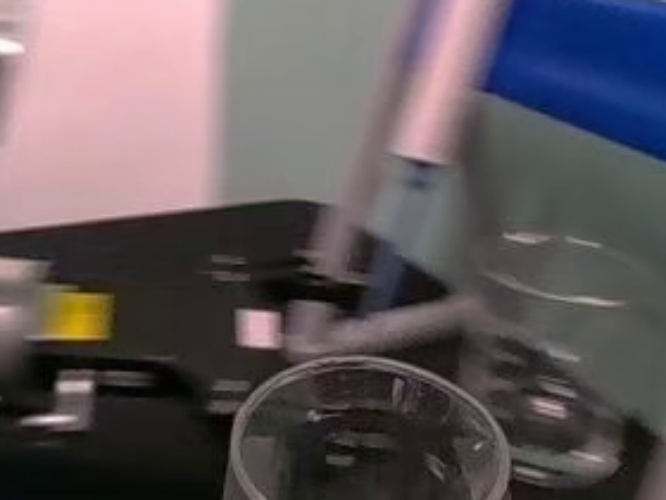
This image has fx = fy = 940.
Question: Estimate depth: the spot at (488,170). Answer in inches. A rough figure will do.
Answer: 27in

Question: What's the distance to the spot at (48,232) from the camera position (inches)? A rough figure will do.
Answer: 30in

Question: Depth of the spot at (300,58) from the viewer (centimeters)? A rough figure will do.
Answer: 93cm

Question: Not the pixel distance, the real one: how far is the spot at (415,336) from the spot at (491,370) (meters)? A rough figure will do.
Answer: 0.15m

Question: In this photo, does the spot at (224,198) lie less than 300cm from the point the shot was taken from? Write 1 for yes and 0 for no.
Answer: 1

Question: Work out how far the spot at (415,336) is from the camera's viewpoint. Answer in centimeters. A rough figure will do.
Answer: 67cm

